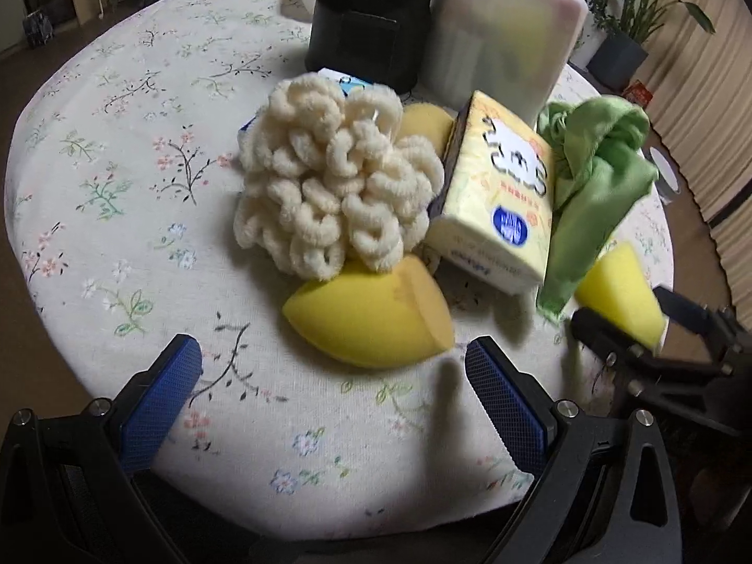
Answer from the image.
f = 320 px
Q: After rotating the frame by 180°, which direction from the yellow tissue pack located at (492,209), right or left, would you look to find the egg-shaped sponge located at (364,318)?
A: right
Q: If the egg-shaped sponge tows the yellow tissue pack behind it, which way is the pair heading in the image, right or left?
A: left
